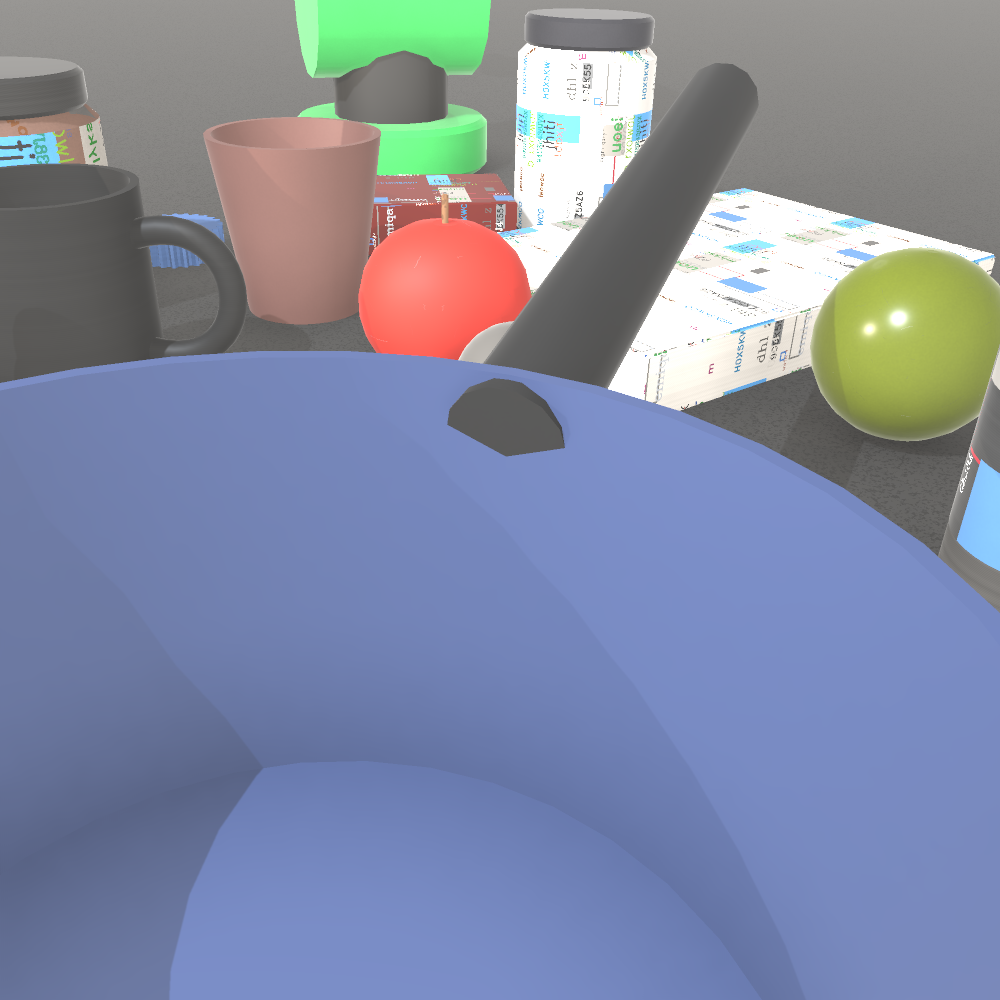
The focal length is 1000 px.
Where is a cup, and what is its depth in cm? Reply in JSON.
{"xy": [298, 211], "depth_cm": 41.5}
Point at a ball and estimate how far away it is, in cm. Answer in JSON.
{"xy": [908, 343], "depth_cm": 31.9}
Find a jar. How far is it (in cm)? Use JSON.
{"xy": [579, 108], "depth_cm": 52.0}
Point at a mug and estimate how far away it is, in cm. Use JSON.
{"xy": [95, 272], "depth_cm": 33.2}
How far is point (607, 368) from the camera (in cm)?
18.2
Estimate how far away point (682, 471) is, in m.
0.15
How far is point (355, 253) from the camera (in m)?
0.44
